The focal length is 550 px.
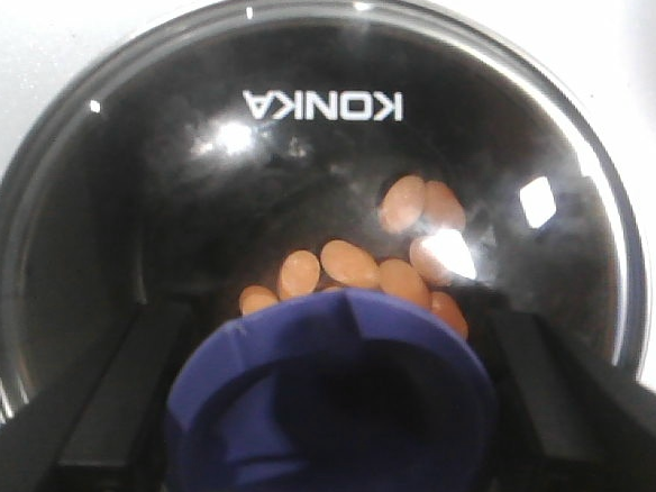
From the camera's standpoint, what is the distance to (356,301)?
80mm

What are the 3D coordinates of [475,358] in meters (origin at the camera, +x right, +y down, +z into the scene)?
(0.024, 0.018, 0.089)

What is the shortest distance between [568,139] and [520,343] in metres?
0.07

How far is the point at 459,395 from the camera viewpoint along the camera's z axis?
3.31 inches

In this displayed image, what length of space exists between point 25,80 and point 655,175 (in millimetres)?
275

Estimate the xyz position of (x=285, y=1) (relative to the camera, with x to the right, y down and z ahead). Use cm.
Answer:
(-1.2, -7.0, 15.5)

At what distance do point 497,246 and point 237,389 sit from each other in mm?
131

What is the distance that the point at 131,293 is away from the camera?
198 mm

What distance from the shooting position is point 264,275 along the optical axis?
23.4 cm

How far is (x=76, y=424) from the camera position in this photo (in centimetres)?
7.7

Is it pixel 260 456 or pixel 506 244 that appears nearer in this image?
pixel 260 456

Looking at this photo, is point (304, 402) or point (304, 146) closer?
point (304, 402)

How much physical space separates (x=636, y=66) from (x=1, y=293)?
0.843ft

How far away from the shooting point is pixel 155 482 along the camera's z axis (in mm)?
83

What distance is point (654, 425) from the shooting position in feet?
0.23

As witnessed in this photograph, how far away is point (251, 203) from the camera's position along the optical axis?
21.4cm

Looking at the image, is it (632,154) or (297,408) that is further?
(632,154)

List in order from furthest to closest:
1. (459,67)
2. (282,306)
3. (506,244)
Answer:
(506,244), (459,67), (282,306)

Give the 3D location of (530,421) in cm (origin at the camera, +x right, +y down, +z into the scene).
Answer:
(2.9, 2.5, 8.2)

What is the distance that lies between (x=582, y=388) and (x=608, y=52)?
0.20 meters

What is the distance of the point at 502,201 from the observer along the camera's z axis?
0.18 meters

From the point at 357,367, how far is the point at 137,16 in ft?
0.64

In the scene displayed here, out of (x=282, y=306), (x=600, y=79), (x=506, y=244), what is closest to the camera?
(x=282, y=306)
